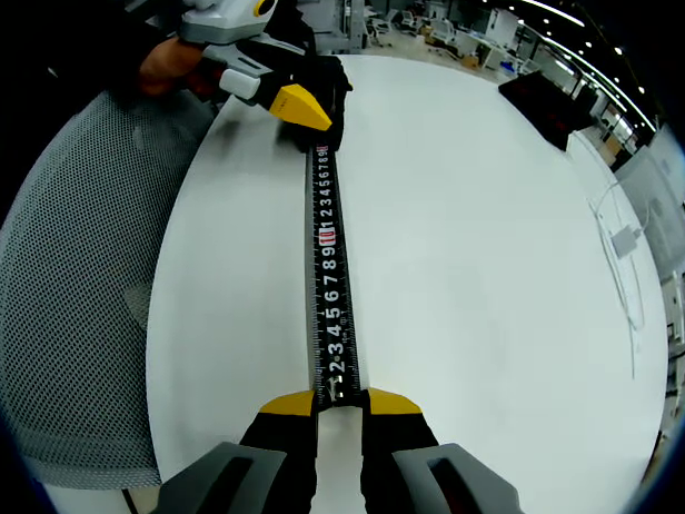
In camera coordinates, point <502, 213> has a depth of 7.3 inches.
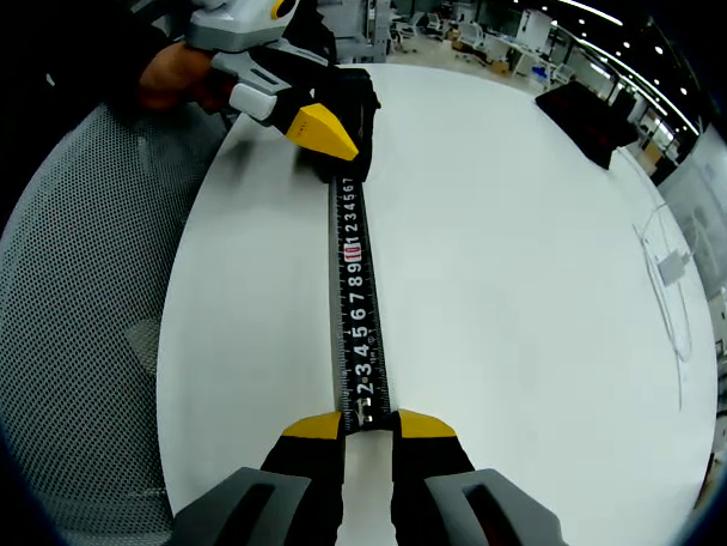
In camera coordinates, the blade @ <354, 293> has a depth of 5.2 inches.
